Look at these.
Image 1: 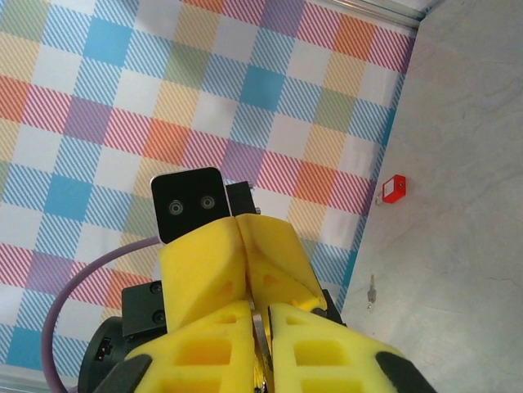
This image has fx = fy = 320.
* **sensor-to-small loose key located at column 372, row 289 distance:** 60.4 centimetres
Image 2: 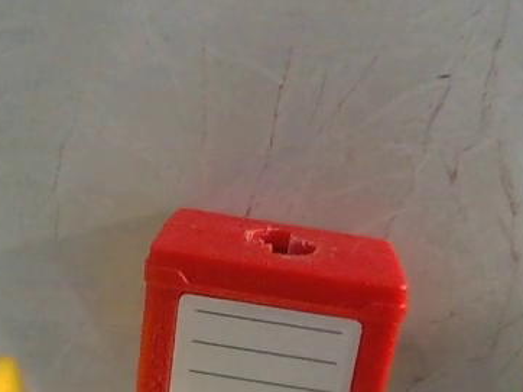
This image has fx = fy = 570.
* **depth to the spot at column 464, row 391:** 10.7 centimetres
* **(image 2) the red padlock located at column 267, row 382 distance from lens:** 8.6 centimetres
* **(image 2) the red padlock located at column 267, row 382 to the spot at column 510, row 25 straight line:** 6.8 centimetres
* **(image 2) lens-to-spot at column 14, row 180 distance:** 10.3 centimetres
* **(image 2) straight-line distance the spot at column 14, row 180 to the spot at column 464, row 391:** 9.2 centimetres
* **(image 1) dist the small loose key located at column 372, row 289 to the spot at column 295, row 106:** 42.6 centimetres
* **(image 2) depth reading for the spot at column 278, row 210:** 10.1 centimetres
